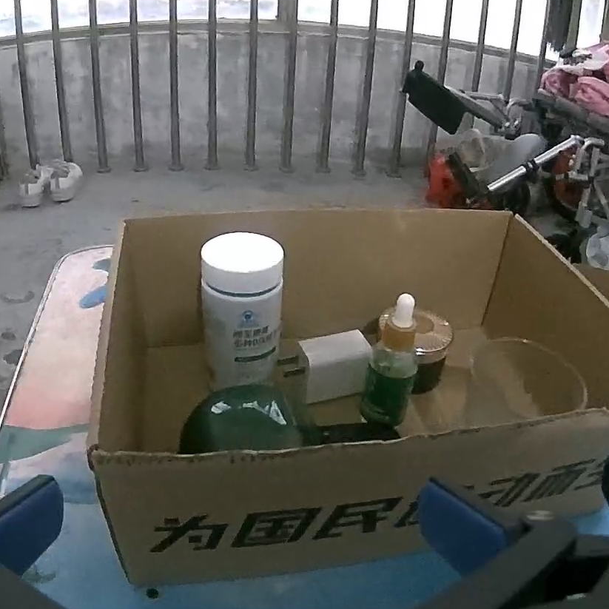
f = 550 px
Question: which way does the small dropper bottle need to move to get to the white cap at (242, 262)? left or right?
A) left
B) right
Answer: A) left

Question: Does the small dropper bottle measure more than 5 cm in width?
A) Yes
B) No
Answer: B) No

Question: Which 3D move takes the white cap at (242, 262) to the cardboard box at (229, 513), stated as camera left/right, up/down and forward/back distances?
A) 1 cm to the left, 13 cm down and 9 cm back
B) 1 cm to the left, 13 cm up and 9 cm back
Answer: A) 1 cm to the left, 13 cm down and 9 cm back

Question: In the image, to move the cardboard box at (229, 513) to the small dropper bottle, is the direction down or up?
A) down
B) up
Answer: B) up

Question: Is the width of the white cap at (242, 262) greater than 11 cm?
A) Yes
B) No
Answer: B) No

